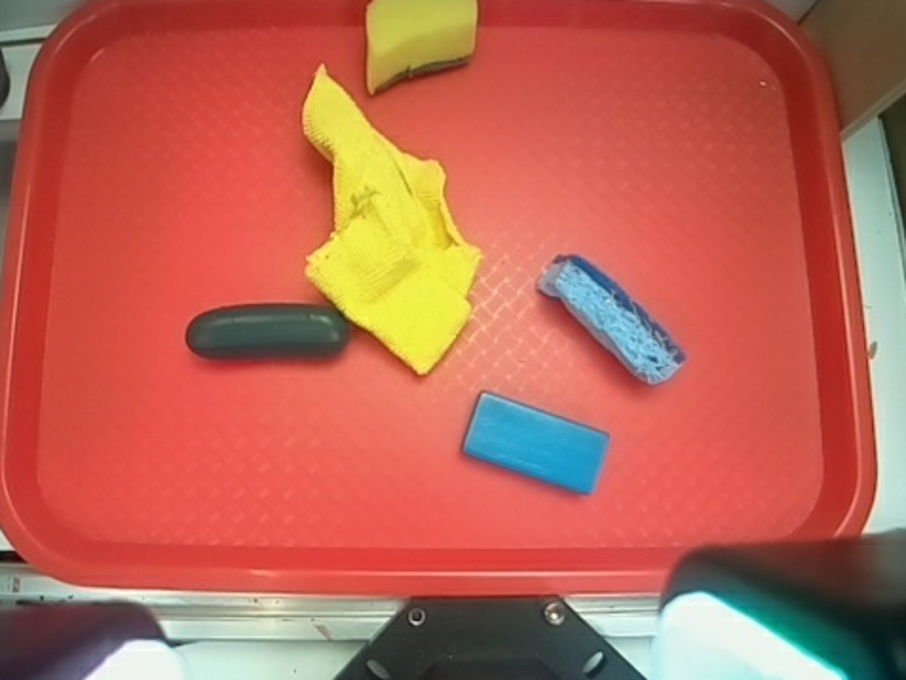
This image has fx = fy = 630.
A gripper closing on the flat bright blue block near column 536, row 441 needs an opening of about three centimetres.
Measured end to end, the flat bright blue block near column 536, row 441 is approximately six centimetres.
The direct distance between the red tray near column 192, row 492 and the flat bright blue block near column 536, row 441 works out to sixteen centimetres.
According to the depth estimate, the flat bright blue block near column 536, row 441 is twenty-eight centimetres from the camera.
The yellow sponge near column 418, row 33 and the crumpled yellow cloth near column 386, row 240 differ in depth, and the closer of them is the crumpled yellow cloth.
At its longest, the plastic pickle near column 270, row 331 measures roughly seven centimetres.
